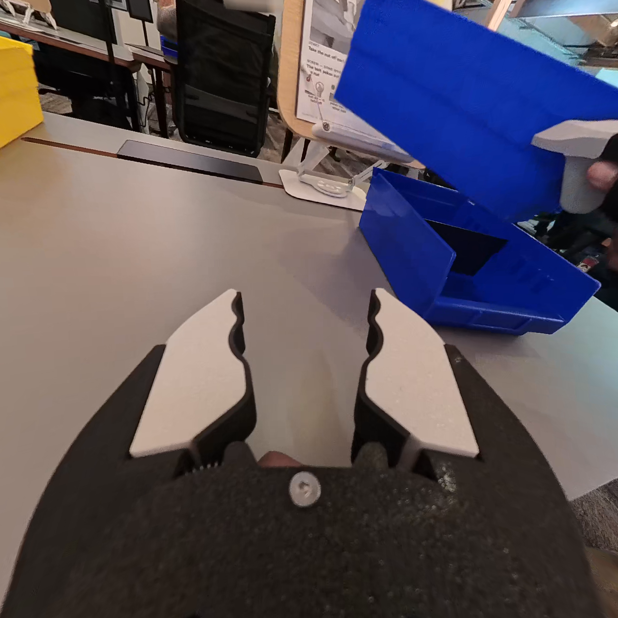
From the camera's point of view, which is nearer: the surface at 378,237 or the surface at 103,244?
The nearer one is the surface at 103,244.

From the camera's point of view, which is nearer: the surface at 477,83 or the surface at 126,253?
The nearer one is the surface at 477,83.

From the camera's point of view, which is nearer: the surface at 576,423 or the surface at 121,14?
The nearer one is the surface at 576,423.

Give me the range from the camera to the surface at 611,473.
The surface at 611,473 sits about 23.6 centimetres away.

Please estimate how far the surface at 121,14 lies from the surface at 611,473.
Estimated: 630.7 centimetres.

